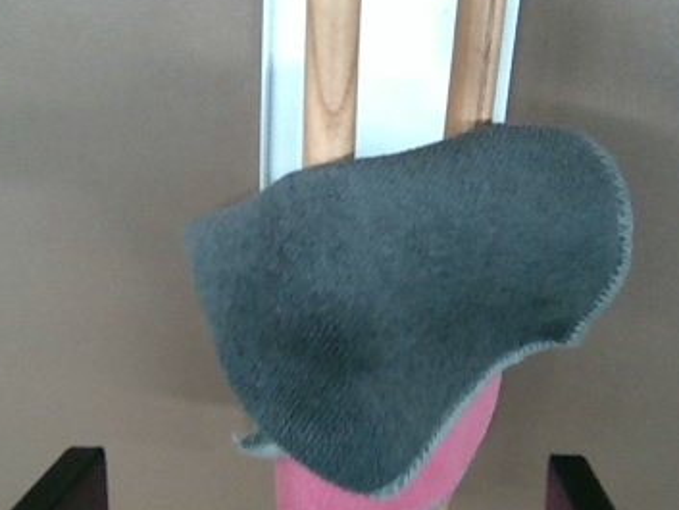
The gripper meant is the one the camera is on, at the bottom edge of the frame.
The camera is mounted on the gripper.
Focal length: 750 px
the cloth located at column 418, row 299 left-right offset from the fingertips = Right: 2 centimeters.
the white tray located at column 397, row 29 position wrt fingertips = Right: 2 centimeters, up: 12 centimeters and forward: 16 centimeters.
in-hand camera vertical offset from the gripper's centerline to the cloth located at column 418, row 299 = Up: 3 centimeters.
